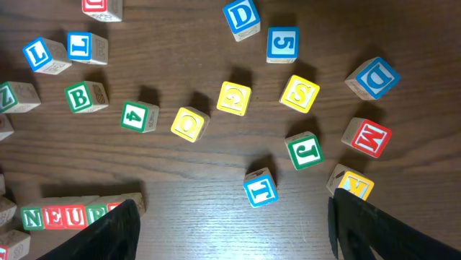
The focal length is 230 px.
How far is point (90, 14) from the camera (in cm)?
25.8
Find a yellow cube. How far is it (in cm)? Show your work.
Position in the image: (235, 93)
Opposite edges: (230, 113), (238, 84)
Size in pixels = sqrt((238 - 230)^2 + (113 - 84)^2) = 30 px
Physical size ≈ 3.0 cm
Distance = focal length * physical size / size in pixels = 230 * 3.0 / 30 = 23.0 cm
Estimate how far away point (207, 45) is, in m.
0.271
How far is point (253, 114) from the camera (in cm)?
27.2
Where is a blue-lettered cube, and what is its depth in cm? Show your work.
Position in the image: (240, 13)
Opposite edges: (229, 24), (257, 12)
Size in pixels = sqrt((257 - 229)^2 + (24 - 12)^2) = 30 px
Physical size ≈ 3.0 cm
Distance = focal length * physical size / size in pixels = 230 * 3.0 / 30 = 23.0 cm
